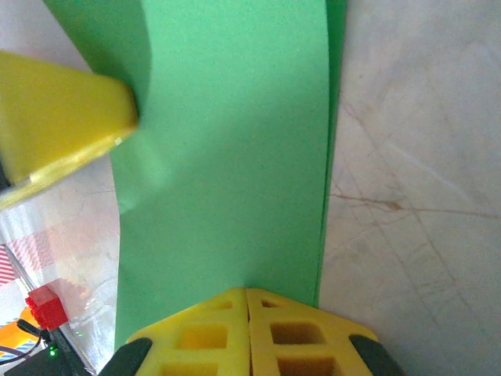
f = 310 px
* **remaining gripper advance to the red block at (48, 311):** 6 in
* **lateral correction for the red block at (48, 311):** left
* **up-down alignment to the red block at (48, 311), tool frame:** 7 in down
